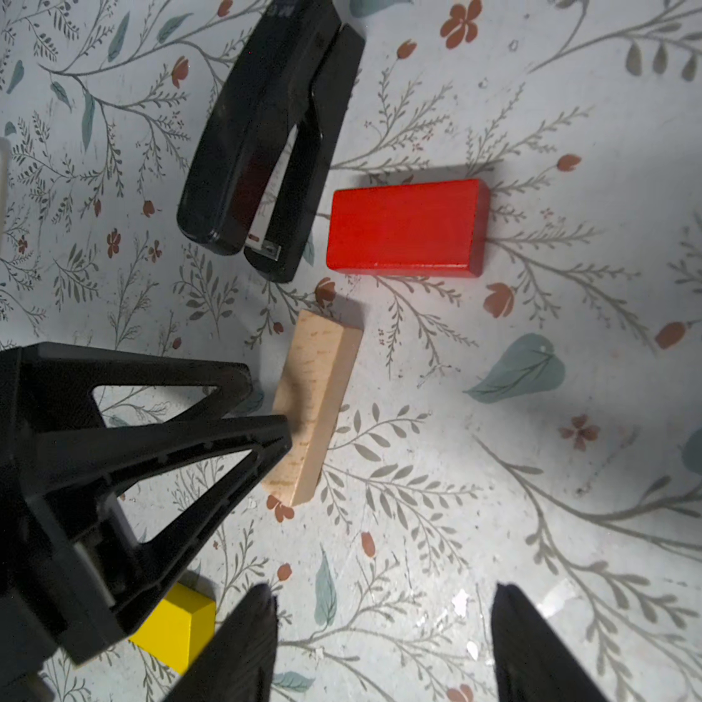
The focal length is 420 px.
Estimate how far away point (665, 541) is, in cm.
12.5
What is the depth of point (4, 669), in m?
0.111
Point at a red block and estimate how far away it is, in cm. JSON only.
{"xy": [413, 230], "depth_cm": 15.1}
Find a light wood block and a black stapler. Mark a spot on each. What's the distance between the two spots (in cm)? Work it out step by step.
Light wood block: at (325, 345), depth: about 16.9 cm
Black stapler: at (291, 79), depth: about 15.8 cm
Offset across the image: about 9.3 cm
Depth offset = 16.9 - 15.8 = 1.1 cm
Total distance = sqrt(offset across the image^2 + depth offset^2) = sqrt(9.3^2 + 1.1^2) = 9.4 cm
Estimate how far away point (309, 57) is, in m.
0.162
